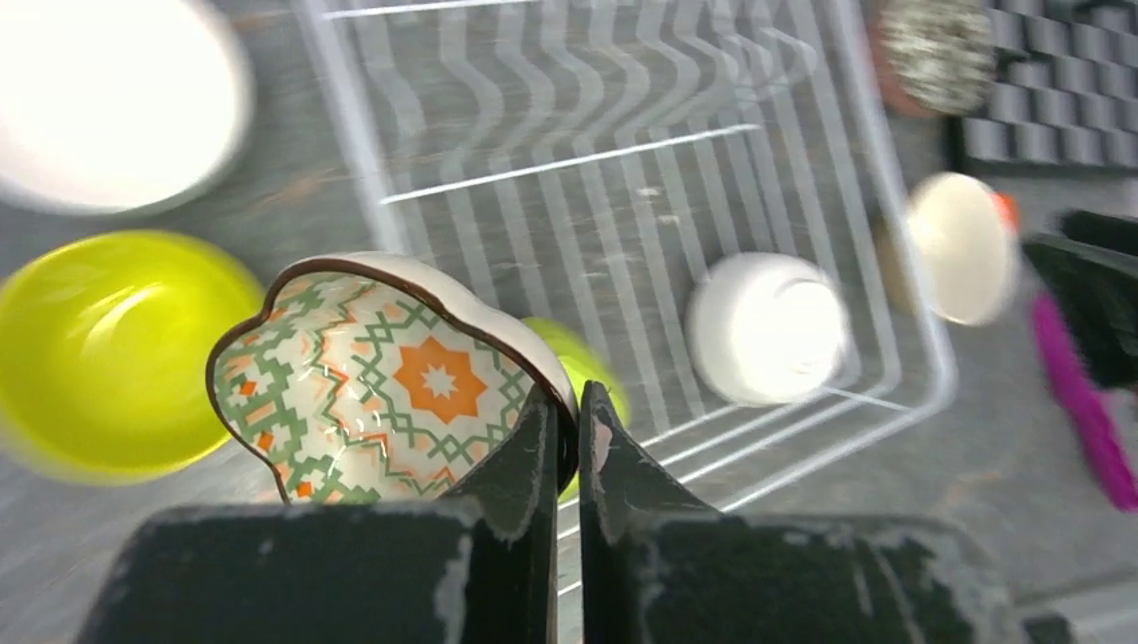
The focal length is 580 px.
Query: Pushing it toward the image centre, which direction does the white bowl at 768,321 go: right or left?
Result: Left
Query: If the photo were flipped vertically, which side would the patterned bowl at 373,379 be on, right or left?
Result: Left
